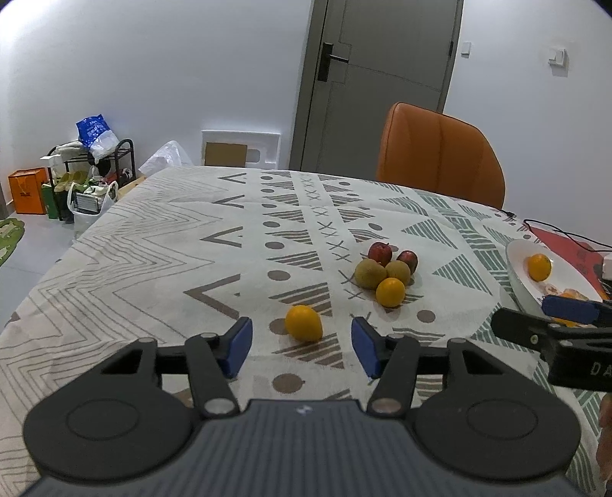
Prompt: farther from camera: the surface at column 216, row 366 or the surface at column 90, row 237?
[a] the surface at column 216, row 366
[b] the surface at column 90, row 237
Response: b

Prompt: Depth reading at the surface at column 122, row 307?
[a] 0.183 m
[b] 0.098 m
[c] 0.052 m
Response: a

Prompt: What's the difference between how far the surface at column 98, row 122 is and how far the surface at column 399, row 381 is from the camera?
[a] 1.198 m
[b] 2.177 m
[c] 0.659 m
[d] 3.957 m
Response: a

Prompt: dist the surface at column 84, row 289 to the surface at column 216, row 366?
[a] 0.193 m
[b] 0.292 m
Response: a

